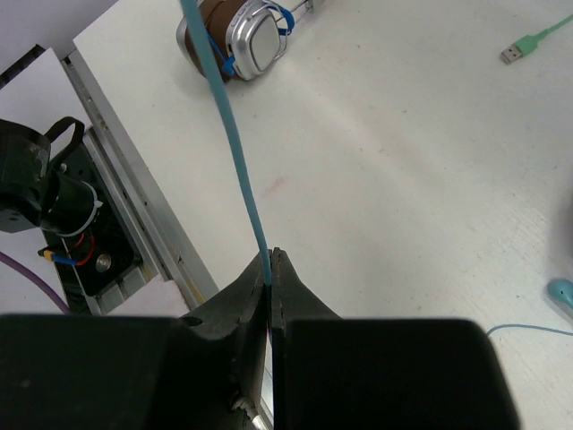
**Question:** Please compare the point at (88, 16) and the point at (120, 203) and say which is nearer to the camera.
**Answer:** The point at (120, 203)

**Question:** I want to know how far the point at (402, 106) is from the camera. Use inches. A rough figure will do.
**Answer:** 13 inches

**Question:** Is the distance from the camera to the point at (61, 84) smaller than the distance from the camera to the point at (314, 192)?
**Answer:** No

**Question:** What's the distance from my viewpoint to the point at (91, 90)? Use inches. A rough figure will do.
**Answer:** 19 inches

**Question:** Camera-to-point at (19, 188) range? Use inches. A rough figure will do.
**Answer:** 11 inches

**Question:** how far away is the point at (120, 203) from the point at (314, 192)
Use inches. A rough figure will do.
**Answer:** 9 inches

